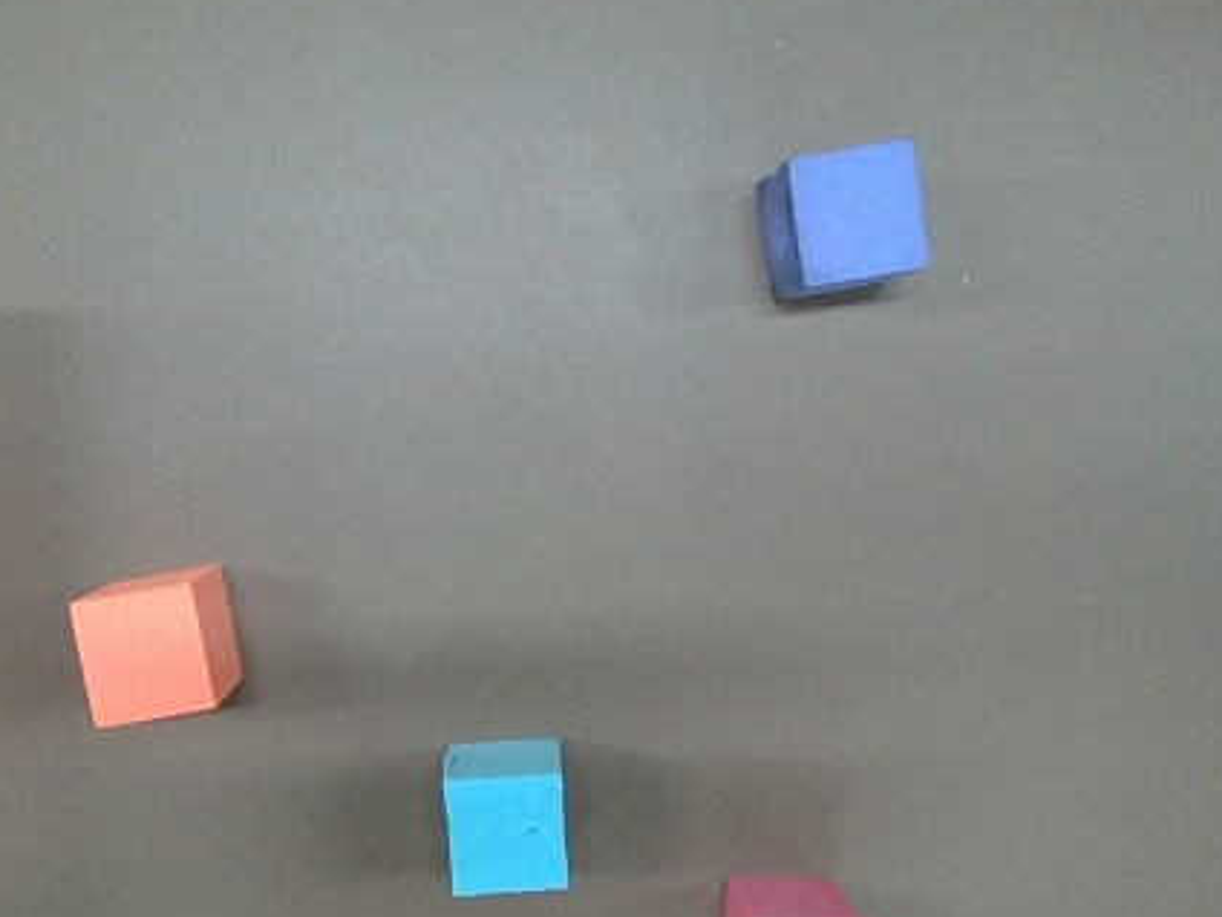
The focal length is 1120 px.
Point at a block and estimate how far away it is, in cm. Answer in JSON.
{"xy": [157, 638], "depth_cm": 52.8}
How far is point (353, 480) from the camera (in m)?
0.580
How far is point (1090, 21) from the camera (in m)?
0.555
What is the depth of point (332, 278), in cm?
56.7
